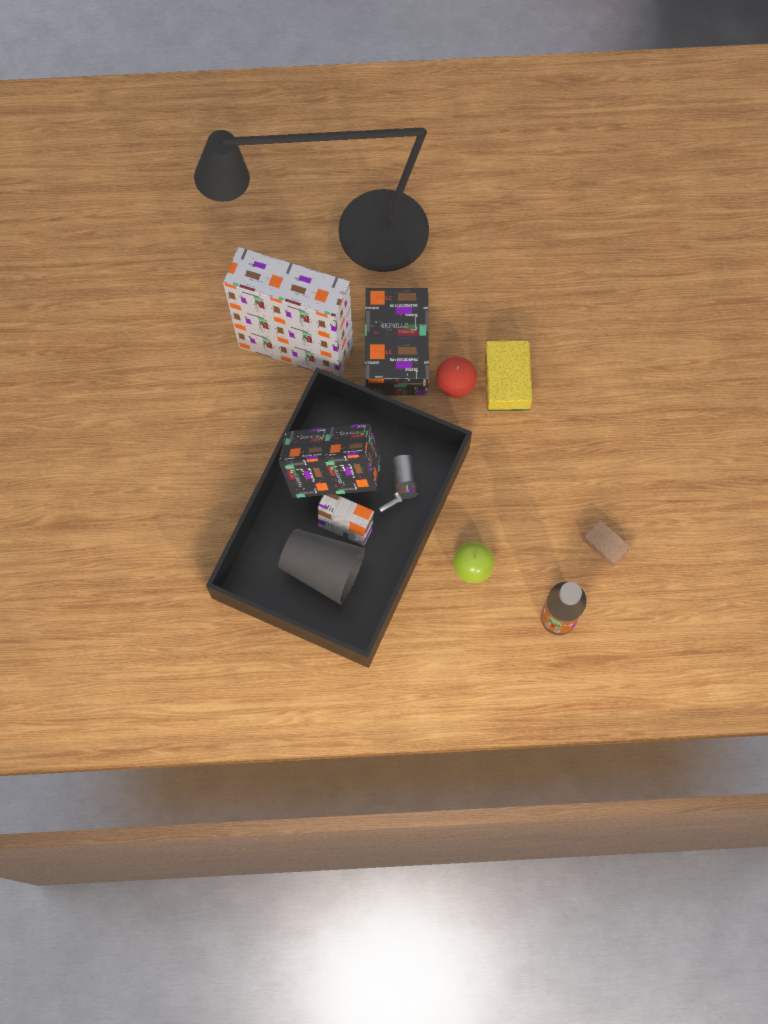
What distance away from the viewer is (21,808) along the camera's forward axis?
2708 mm

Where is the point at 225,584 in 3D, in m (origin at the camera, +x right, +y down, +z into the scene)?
(-0.240, 0.110, 2.116)

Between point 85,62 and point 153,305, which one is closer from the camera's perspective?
point 153,305

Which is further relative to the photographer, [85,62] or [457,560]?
[85,62]

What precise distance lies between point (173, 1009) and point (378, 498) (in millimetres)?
1107

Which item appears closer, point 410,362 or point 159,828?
point 159,828

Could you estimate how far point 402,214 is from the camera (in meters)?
2.29

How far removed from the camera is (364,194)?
2303 mm

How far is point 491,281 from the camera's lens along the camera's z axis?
7.457 ft

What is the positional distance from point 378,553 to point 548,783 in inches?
32.18

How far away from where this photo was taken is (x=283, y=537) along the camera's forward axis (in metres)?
2.14

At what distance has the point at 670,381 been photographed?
2218mm

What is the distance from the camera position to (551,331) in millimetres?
2245

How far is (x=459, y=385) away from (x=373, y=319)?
0.17 m

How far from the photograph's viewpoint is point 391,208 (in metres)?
2.22

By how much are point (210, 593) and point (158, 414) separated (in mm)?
317

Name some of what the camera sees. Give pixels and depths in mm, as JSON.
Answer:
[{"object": "sponge", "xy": [508, 375], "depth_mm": 2178}, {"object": "cup", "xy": [322, 563], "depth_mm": 2039}]

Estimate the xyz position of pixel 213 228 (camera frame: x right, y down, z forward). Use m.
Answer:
(-0.281, -0.467, 2.305)
